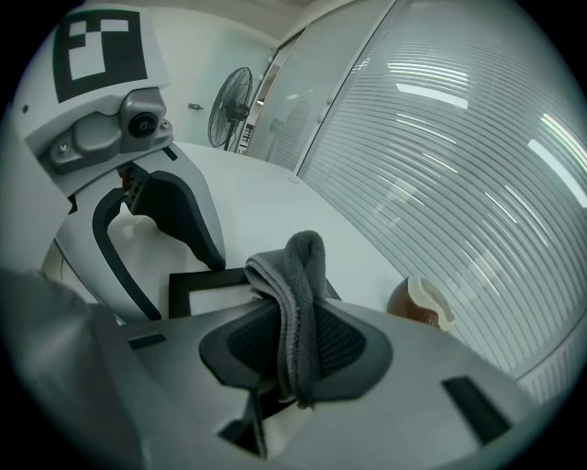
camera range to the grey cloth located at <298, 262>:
10.8 centimetres
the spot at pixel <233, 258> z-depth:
13.5 centimetres
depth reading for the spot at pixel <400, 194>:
31.5 centimetres
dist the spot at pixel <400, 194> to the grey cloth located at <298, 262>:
36.3 centimetres
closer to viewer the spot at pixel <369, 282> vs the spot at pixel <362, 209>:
the spot at pixel <369, 282>
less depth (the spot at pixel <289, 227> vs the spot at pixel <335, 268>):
the spot at pixel <335, 268>
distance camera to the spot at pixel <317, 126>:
50.4 centimetres
